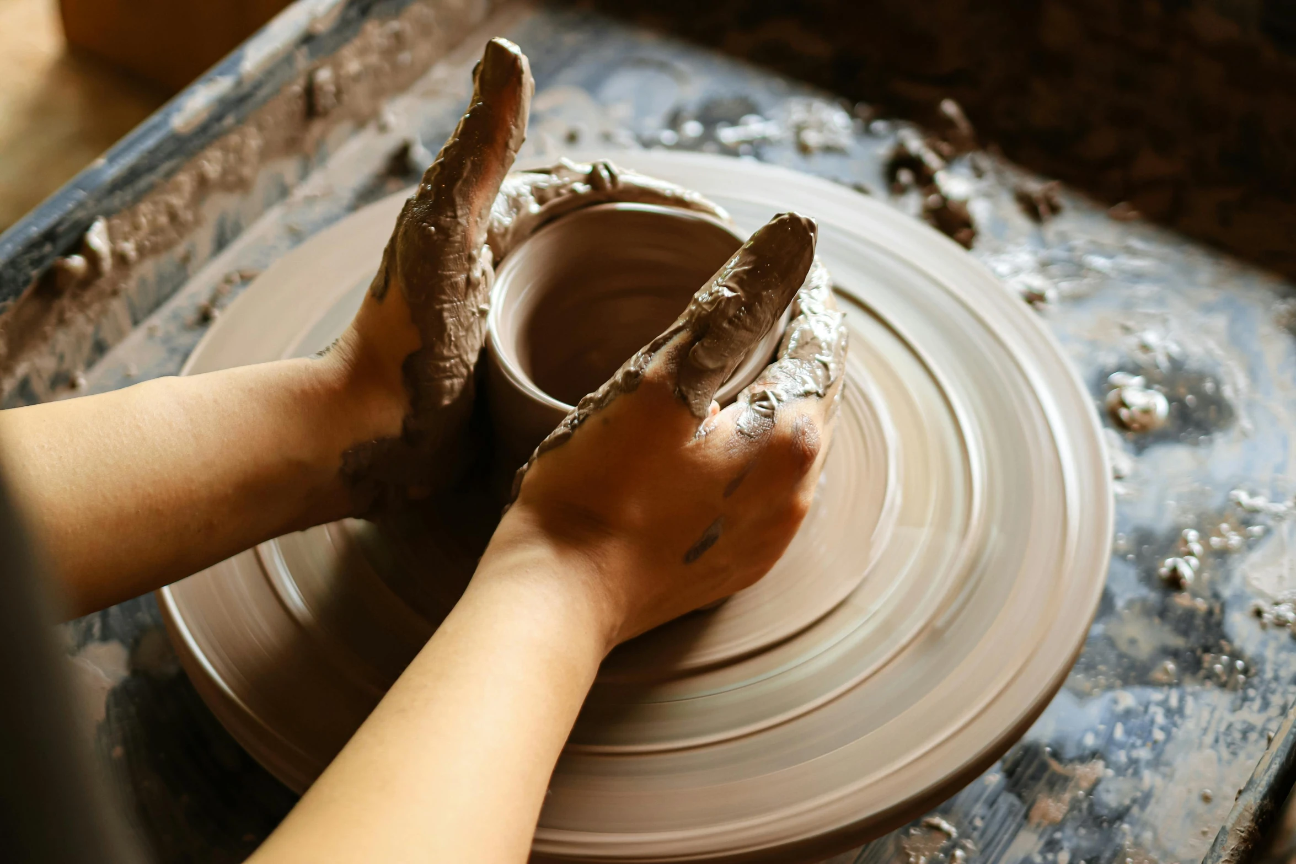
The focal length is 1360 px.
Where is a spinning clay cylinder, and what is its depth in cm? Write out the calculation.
Location: (596, 310)
Opposite edges: (490, 387), (721, 221)
Size in the image = √((721 − 490)² + (387 − 221)²) = 284 px
Actual size ≈ 10.5 cm
Distance from the camera = focal length × actual size / size in the image = 1360 × 10.5 / 284 = 50.3 cm
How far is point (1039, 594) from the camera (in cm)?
47.8
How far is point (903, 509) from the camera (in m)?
0.502
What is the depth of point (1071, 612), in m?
0.473
